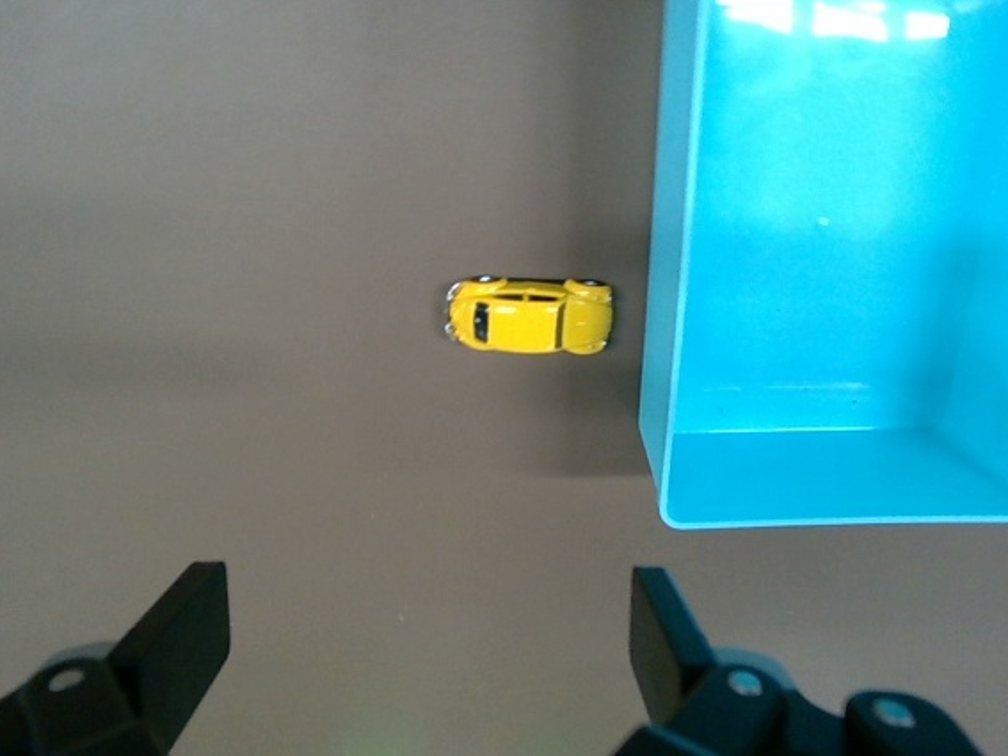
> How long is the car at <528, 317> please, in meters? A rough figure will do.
0.11 m.
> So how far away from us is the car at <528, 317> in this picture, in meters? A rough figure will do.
Roughly 0.43 m.
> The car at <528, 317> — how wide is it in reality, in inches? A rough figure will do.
Probably around 2 in.
